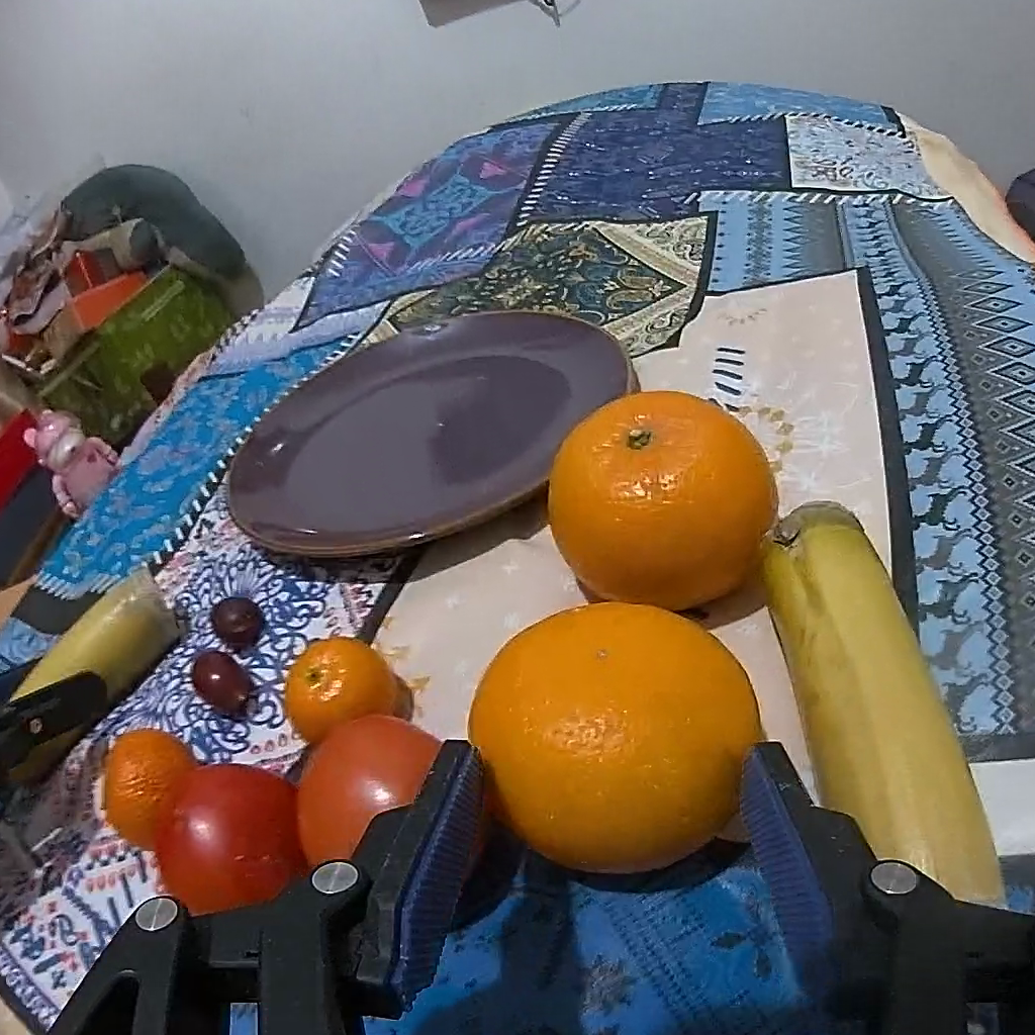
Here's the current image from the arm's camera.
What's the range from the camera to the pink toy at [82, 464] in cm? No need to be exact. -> about 73cm
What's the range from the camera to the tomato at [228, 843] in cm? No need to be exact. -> about 12cm
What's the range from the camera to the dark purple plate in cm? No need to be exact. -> about 27cm
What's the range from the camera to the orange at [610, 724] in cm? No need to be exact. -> about 12cm
